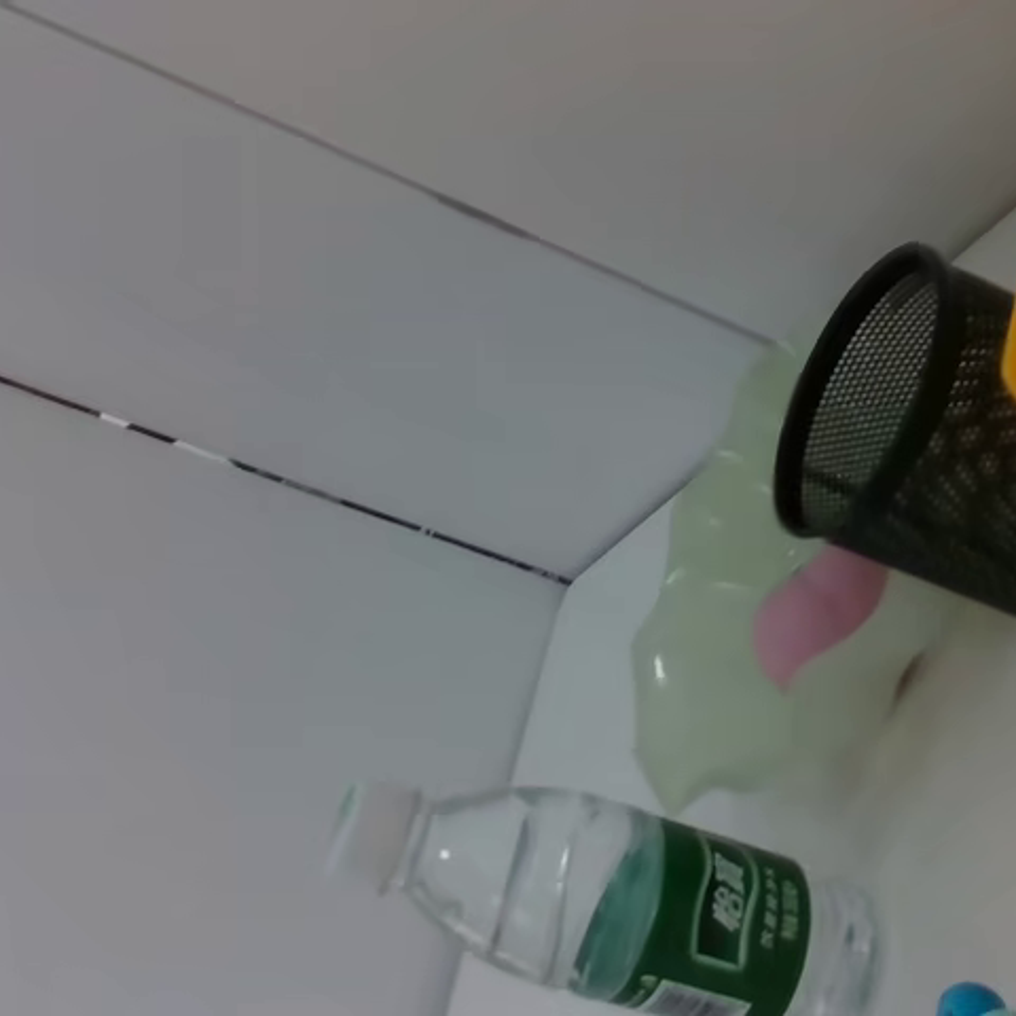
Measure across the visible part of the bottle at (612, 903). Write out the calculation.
Actual size ≈ 17.7 cm
Endpoints: (339, 823), (871, 980)
Apparent size = √((871 - 339)² + (980 - 823)²) = 555 px
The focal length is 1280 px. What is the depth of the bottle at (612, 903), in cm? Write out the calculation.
Distance from the camera = focal length × actual size / apparent size = 1280 × 17.7 / 555 = 40.8 cm
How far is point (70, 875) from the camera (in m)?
0.818
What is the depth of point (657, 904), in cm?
39.6
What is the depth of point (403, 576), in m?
0.956
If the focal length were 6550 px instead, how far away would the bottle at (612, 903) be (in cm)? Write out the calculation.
Distance from the camera = focal length × actual size / apparent size = 6550 × 17.7 / 555 = 208.9 cm
